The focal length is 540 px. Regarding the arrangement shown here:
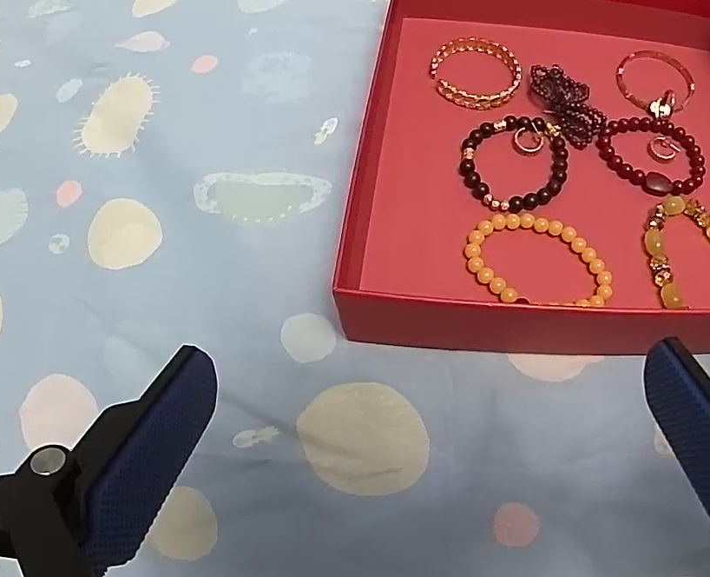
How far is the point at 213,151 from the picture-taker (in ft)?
0.96

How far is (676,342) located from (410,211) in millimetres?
178

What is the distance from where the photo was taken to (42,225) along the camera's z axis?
0.924 ft

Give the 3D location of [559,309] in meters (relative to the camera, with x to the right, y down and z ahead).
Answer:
(0.072, 0.009, 0.181)

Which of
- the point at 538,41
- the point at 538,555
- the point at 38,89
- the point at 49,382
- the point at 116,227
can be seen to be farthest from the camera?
the point at 38,89

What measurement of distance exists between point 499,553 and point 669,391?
0.13 m

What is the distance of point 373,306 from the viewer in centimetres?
19.8

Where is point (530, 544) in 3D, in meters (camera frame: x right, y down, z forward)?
(0.066, 0.106, 0.190)

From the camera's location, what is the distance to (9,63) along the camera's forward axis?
36.5 centimetres

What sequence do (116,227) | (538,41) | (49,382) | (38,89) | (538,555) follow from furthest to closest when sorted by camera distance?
(38,89) > (538,41) > (116,227) > (49,382) > (538,555)

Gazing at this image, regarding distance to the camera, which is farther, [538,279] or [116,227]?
[116,227]

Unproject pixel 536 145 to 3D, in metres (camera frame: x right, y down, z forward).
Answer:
(0.100, -0.078, 0.276)

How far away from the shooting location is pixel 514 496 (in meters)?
0.20

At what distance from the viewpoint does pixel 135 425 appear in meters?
0.09

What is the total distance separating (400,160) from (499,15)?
142 mm

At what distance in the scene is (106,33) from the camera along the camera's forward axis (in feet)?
1.20

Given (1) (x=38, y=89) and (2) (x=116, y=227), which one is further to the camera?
(1) (x=38, y=89)

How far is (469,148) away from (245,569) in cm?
23.3

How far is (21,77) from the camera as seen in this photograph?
1.161ft

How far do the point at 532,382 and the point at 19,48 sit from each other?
1.567 feet

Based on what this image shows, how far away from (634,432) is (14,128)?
428mm

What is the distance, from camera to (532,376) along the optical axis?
22.1cm

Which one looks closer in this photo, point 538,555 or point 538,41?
point 538,555
